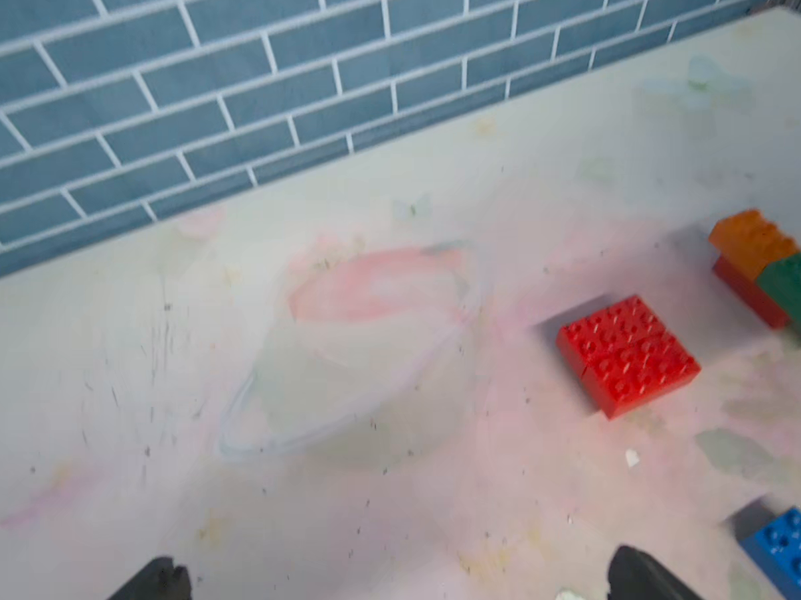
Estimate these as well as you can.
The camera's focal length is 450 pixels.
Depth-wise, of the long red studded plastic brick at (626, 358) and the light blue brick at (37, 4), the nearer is the long red studded plastic brick.
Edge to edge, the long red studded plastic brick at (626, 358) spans 6.7 cm.
